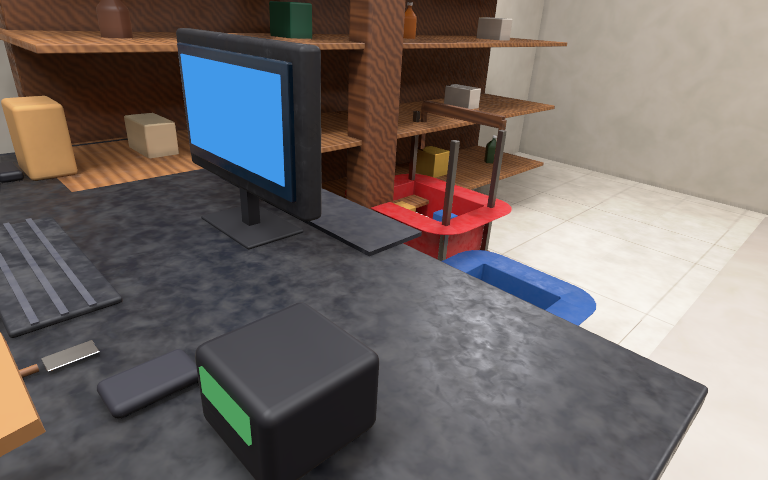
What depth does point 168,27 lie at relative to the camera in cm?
244.6

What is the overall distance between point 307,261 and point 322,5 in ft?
7.44

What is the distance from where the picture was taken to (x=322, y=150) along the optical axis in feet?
8.19

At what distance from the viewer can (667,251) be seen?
3643mm

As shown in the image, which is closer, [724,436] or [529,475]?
[529,475]

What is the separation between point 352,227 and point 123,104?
161.9 cm

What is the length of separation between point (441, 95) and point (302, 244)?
3041 mm

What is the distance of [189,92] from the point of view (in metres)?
1.51

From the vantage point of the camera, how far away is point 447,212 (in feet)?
8.58

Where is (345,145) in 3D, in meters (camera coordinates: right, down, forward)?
(-0.207, -0.509, 2.594)

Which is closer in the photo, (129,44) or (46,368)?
(46,368)

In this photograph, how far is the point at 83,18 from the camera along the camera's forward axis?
2.19 m

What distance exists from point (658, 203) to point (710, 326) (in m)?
2.21

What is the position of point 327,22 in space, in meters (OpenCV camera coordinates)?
(-0.363, -1.396, 3.091)

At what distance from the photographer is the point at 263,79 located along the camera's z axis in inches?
47.18

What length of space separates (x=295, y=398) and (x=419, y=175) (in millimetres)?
2900

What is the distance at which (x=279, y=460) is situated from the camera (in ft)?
2.20

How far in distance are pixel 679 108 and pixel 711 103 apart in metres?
0.27

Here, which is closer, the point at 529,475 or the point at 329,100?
the point at 529,475

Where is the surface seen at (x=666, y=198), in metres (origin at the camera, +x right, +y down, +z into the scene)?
(2.801, -0.411, 4.772)

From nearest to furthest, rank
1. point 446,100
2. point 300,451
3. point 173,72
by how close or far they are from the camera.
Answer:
point 300,451, point 173,72, point 446,100

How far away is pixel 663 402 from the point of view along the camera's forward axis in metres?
0.92

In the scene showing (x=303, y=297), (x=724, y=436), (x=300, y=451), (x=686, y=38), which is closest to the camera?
(x=300, y=451)
